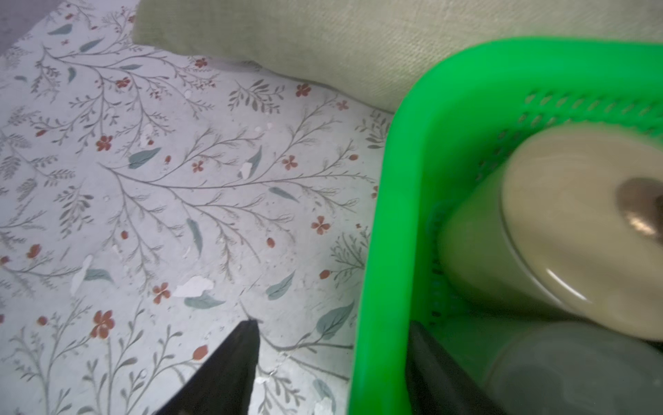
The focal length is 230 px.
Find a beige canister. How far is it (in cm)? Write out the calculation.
Position in the image: (574, 244)
Endpoints: (545, 312), (585, 122)
Span in the image = √((585 − 545)² + (312 − 122)²) = 194 px
Physical span ≈ 7.5 cm
Depth = focal length × physical span ÷ span in the image = 230 × 7.5 ÷ 194 = 8.9 cm
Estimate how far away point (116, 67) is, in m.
0.271
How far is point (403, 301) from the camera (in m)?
0.080
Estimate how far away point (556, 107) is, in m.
0.118
